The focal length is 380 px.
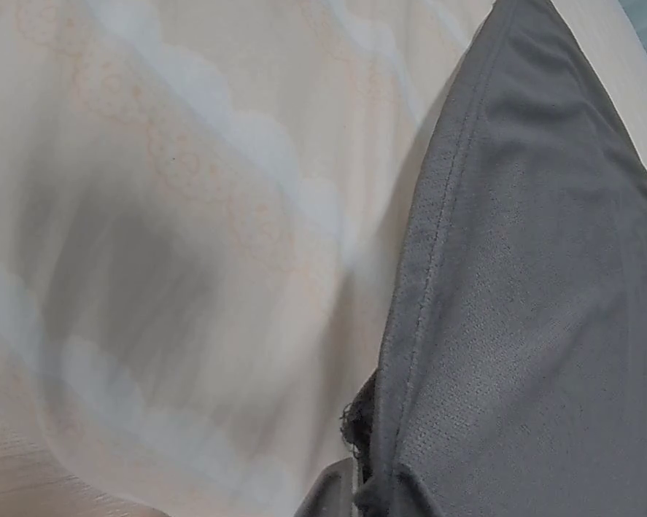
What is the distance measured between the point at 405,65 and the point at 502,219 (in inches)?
3.15

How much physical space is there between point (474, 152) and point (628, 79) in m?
0.572

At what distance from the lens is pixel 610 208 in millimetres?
239

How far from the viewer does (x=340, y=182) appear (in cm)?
12.0

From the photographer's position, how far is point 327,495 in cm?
7.1

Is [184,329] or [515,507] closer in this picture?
[184,329]

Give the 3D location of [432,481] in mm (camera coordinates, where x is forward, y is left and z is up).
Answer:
(112, -36, -76)

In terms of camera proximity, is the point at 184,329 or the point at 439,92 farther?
the point at 439,92

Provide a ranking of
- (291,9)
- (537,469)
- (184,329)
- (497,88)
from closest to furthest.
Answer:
(184,329)
(291,9)
(537,469)
(497,88)

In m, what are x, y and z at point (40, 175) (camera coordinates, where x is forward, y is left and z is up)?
(0.077, 0.066, 0.020)

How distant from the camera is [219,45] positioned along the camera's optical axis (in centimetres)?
10.6

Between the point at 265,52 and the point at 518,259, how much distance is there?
135 mm

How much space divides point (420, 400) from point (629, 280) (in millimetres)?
245

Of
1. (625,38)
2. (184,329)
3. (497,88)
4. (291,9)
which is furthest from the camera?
(625,38)

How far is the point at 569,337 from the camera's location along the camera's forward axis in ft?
0.562

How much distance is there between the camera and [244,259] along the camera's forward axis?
99mm

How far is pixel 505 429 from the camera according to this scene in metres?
0.135

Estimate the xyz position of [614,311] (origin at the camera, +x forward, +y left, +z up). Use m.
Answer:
(0.213, -0.199, -0.035)

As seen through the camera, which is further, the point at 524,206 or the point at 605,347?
the point at 605,347

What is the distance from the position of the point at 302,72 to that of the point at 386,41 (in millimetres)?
52

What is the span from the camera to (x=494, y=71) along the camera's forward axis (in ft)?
0.590

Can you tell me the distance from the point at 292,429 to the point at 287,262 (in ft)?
0.151

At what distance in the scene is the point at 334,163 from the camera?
0.396 ft
